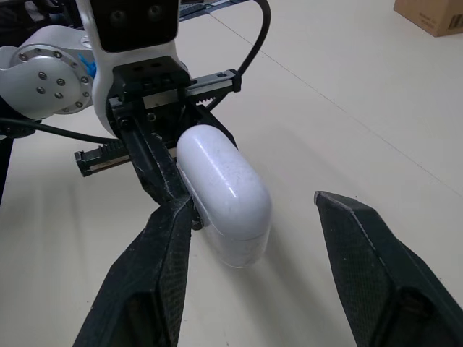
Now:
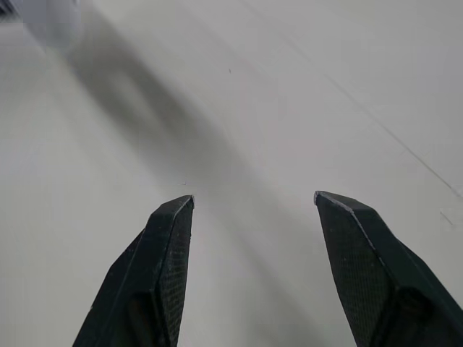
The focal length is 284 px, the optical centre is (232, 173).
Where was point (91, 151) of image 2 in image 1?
[202, 274]
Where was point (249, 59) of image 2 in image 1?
[366, 181]
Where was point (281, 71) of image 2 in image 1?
[405, 196]
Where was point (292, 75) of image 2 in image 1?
[420, 201]
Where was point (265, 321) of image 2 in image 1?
out of view
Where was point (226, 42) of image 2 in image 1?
[338, 161]
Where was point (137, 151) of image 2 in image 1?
[253, 280]
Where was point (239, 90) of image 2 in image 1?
hidden
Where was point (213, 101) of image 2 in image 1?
hidden
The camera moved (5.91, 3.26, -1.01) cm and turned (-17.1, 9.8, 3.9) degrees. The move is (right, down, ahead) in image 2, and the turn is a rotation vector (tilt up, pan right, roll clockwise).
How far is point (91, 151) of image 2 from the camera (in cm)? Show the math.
In image 1: (202, 274)
Lens distortion: small
With the camera's turn undone = (202, 274) rotated by (17.1, -9.8, -3.9) degrees = (159, 190)
Parallax in x = 159 - 91 = 68 px
Pixels from centre = 159 - 232 = -73 px
Depth = (focal length * move right - pixels from centre * move ahead) / parallax = (284 * 5.91 - (-73) * (-1.01)) / 68 = (1678.44 - 73.73) / 68 = 1604.71 / 68 = 23.6 cm
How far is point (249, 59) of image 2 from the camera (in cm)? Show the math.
In image 1: (366, 181)
Lens distortion: small
With the camera's turn undone = (366, 181) rotated by (17.1, -9.8, -3.9) degrees = (312, 89)
Parallax in x = 312 - 249 = 63 px
Pixels from centre = 312 - 232 = 80 px
Depth = (focal length * move right - pixels from centre * move ahead) / parallax = (284 * 5.91 - 80 * (-1.01)) / 63 = (1678.44 - (-80.8)) / 63 = 1759.24 / 63 = 27.9 cm
